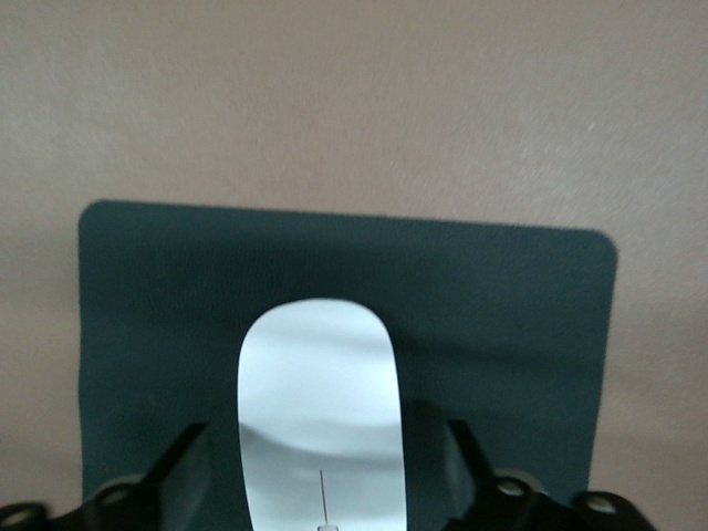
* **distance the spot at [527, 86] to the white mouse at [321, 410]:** 0.137 meters.
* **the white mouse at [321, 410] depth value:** 0.160 meters.
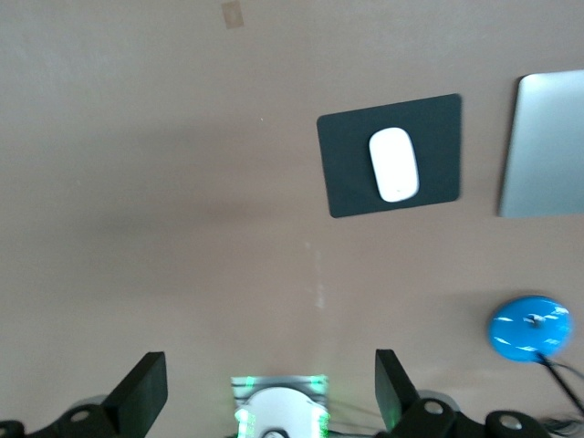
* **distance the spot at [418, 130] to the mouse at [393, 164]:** 0.059 meters.
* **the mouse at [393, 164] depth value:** 0.524 meters.
